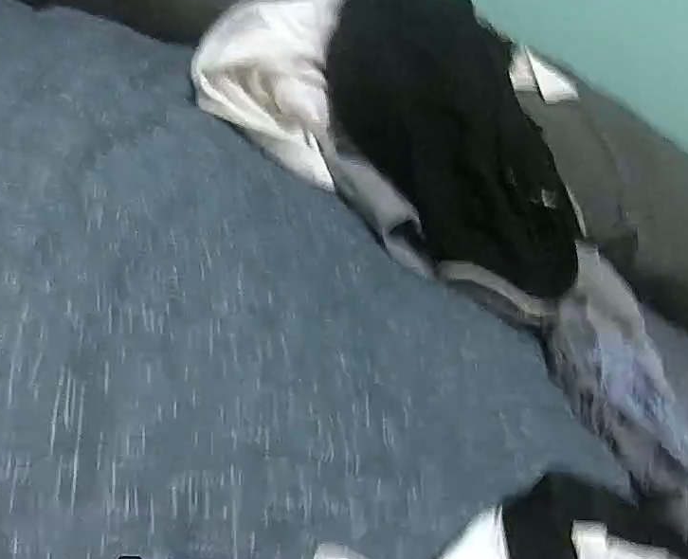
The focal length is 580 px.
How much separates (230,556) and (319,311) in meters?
0.16

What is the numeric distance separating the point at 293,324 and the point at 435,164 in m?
0.25

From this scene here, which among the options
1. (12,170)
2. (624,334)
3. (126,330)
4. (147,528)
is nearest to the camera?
(147,528)

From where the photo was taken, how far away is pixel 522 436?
1.155 feet

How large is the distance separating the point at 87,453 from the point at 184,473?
0.03m

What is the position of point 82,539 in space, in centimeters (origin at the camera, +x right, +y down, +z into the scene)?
(-7.4, 7.3, 14.3)

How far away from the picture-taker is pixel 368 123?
481mm

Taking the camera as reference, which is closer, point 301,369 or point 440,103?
point 301,369

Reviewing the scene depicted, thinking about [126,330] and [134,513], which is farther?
[126,330]

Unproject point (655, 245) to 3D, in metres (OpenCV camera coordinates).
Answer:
(0.515, -0.083, 0.875)

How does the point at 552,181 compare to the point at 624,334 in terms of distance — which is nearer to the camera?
the point at 552,181

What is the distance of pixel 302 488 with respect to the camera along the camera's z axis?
208mm

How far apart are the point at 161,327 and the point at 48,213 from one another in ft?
0.27

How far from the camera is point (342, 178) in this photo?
1.497 ft

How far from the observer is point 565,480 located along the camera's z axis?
27.8 cm

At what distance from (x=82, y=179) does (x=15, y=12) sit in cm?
27.3

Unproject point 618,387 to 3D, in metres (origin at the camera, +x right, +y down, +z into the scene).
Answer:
(0.262, 0.085, 0.505)

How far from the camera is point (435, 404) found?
0.31 metres

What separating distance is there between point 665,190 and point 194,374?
36.29 inches

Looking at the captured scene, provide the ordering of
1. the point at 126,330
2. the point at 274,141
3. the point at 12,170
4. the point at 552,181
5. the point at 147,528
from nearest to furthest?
the point at 147,528 < the point at 126,330 < the point at 12,170 < the point at 274,141 < the point at 552,181

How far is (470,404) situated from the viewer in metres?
0.34

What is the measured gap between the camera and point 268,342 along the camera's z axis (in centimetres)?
26.3

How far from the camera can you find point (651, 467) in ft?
1.42
